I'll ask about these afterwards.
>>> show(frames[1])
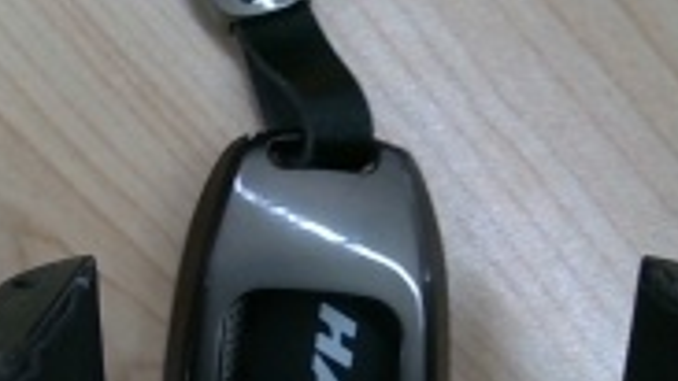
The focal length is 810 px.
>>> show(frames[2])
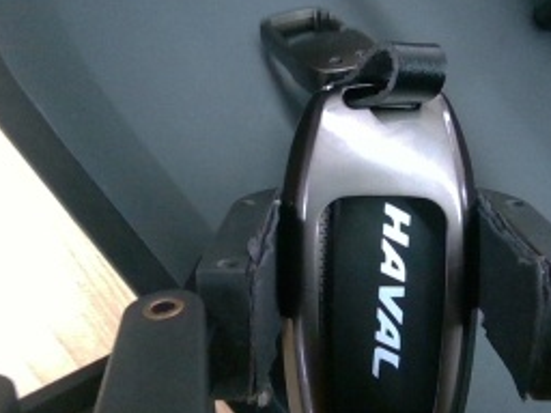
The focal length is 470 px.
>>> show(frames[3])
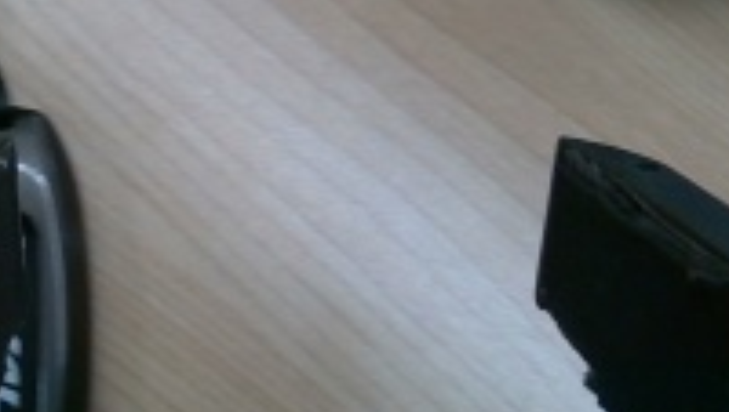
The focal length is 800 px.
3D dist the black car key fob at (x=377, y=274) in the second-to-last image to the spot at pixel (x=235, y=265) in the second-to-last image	2.6cm
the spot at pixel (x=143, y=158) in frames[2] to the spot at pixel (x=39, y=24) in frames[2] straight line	4.9cm
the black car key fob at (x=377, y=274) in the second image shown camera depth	8.0cm
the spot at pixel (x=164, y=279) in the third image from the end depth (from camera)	13.0cm
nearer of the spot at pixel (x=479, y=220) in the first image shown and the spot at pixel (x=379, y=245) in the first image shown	the spot at pixel (x=379, y=245) in the first image shown
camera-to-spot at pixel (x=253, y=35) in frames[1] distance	12.7cm
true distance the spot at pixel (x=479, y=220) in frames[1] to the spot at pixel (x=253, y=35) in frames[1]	4.7cm
